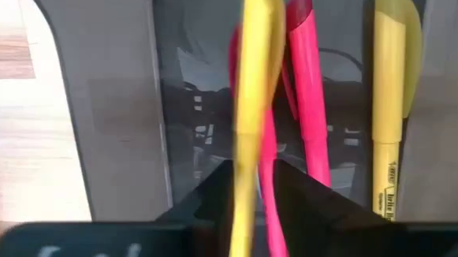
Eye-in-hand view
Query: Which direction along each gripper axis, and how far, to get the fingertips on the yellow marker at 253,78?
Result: 3 mm left, 42 mm up and 14 mm back
